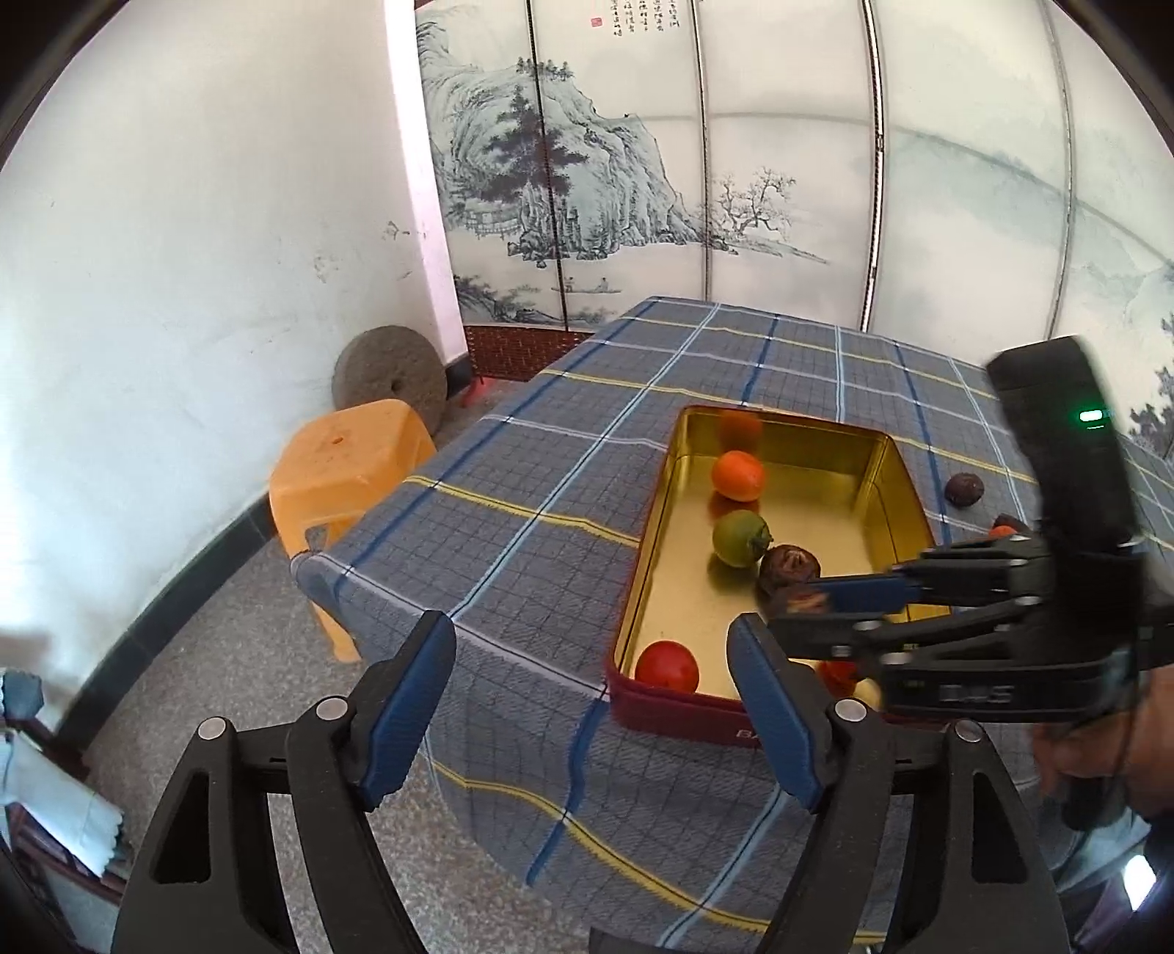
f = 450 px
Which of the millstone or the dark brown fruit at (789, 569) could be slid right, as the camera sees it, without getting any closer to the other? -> The dark brown fruit.
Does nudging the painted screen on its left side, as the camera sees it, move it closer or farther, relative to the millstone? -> Farther.
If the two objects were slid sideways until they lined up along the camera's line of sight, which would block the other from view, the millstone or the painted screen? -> The painted screen.
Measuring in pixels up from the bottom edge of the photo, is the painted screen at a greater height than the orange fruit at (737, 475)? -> Yes.
